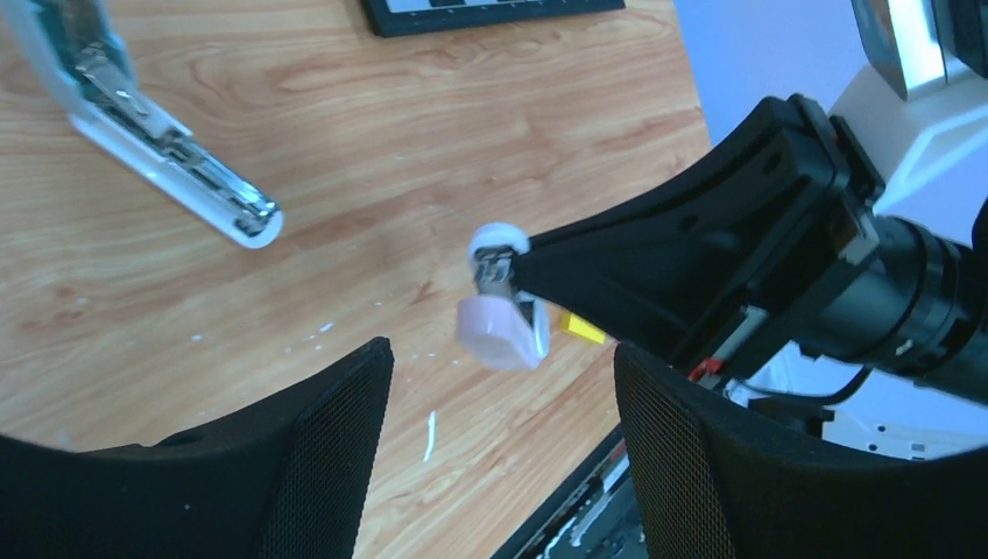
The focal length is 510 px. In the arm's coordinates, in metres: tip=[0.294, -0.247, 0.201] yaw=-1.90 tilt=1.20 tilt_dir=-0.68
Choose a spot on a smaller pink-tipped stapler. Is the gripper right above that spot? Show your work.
Smaller pink-tipped stapler: at (502, 317)
Going straight down, the gripper lands at: (288, 360)
Gap right in the picture ≈ 0.025 m
Gap up in the picture ≈ 0.014 m
Picture right, in the arm's axes = (cos(yaw), sin(yaw)) = (cos(-1.90), sin(-1.90)) = (-0.323, -0.946)
Picture up, in the arm's axes = (-sin(yaw), cos(yaw)) = (0.946, -0.323)
Move = gap right × picture right + gap up × picture up = 0.025 × (-0.323, -0.946) + 0.014 × (0.946, -0.323) = (0.005, -0.028) m
Goal = tip + move = (0.294, -0.247) + (0.005, -0.028) = (0.299, -0.275) m
Length of the move = √(0.005² + (-0.028)²) = 0.028 m
Lined up (within 0.02 m)? 0.028 ≥ 0.02, so no
